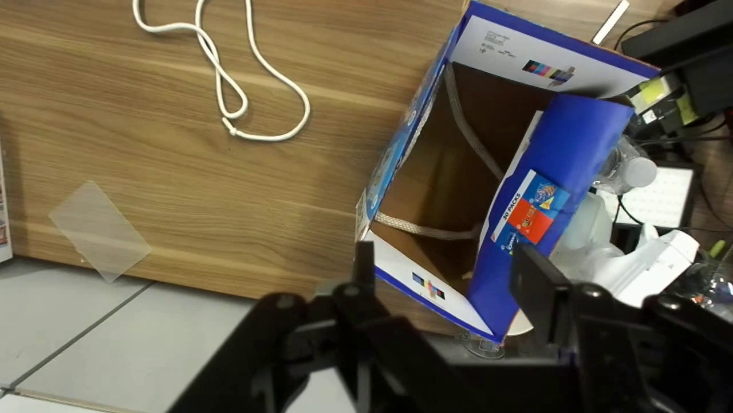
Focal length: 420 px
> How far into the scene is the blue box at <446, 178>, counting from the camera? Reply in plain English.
Estimated at 59.1 centimetres.
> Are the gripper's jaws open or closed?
Open
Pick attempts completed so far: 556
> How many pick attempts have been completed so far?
556 pick attempts
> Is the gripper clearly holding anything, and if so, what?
No, nothing is clearly held
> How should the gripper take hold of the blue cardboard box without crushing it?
Gently, by an edge or flap
